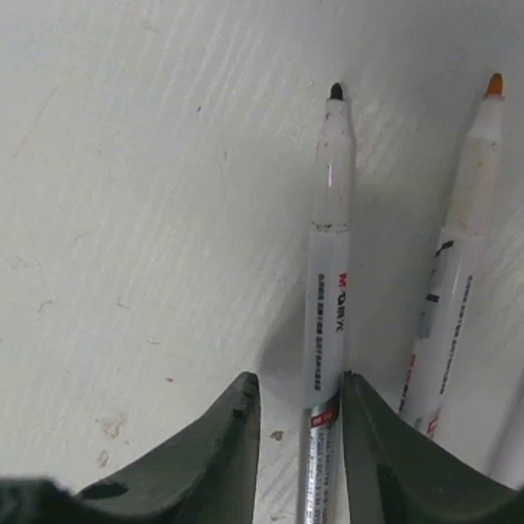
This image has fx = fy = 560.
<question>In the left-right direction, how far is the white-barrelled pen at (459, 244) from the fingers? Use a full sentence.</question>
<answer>Compared with the fingertips, the white-barrelled pen at (459, 244) sits off to the side by 36 mm to the right.</answer>
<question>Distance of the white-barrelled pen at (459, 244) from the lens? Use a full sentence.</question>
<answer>From the viewpoint of this photo, the white-barrelled pen at (459, 244) is 125 mm away.</answer>
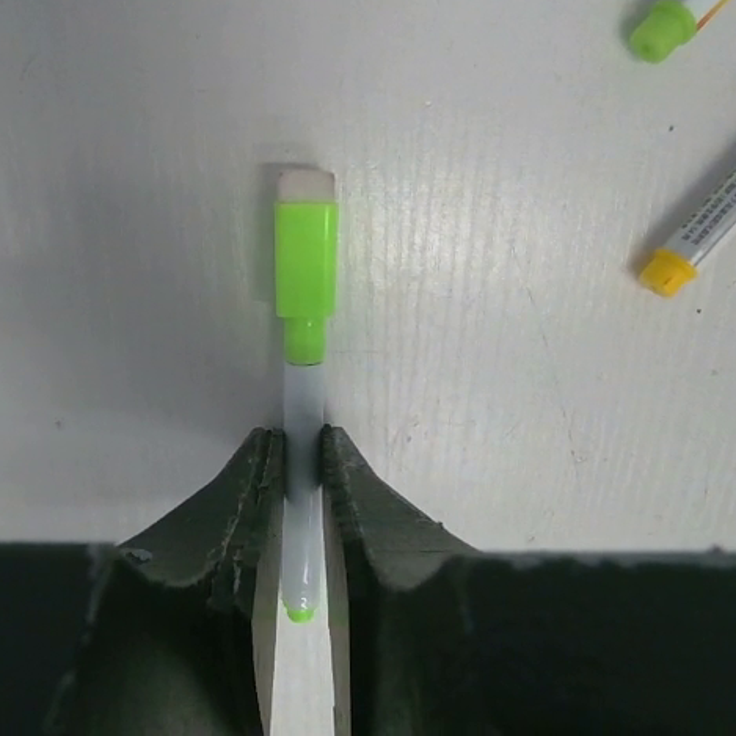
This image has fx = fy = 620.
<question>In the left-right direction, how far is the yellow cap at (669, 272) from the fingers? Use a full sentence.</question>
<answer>Compared with the fingertips, the yellow cap at (669, 272) sits off to the side by 84 mm to the right.</answer>
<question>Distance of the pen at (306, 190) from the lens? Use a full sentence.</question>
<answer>From the viewpoint of this photo, the pen at (306, 190) is 126 mm away.</answer>
